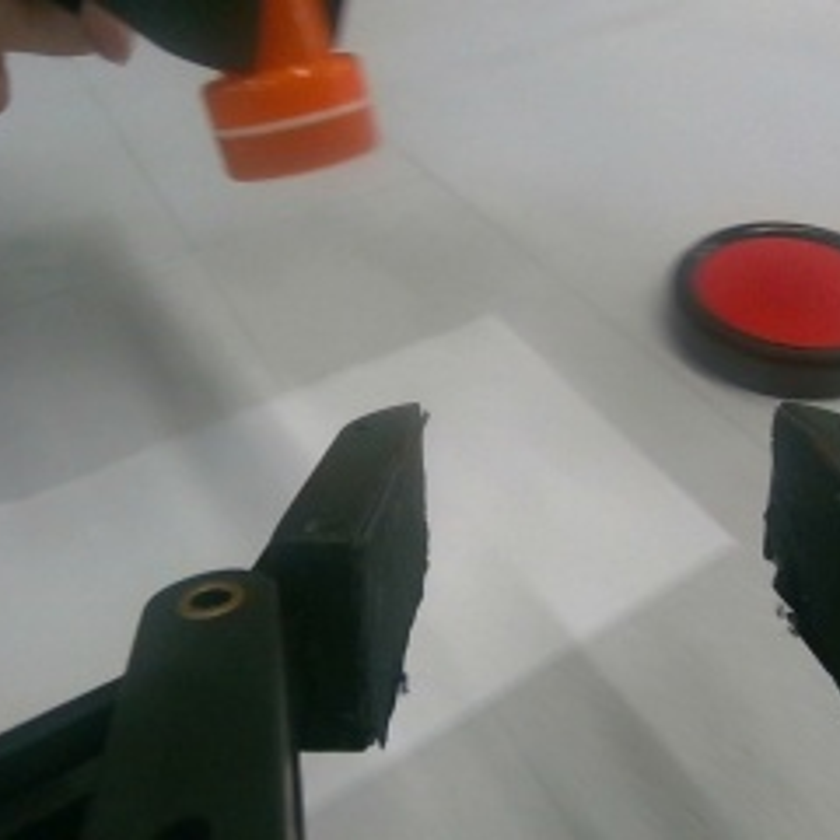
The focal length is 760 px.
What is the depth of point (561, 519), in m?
0.175
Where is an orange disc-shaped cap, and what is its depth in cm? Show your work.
Position in the image: (292, 113)
Edges: (215, 134), (369, 101)
Span in the image = √((369 − 215)² + (134 − 101)²) = 157 px
Real span ≈ 2.4 cm
Distance from the camera = focal length × real span / span in the image = 760 × 2.4 / 157 = 11.6 cm
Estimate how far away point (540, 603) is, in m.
0.159
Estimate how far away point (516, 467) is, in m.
0.186
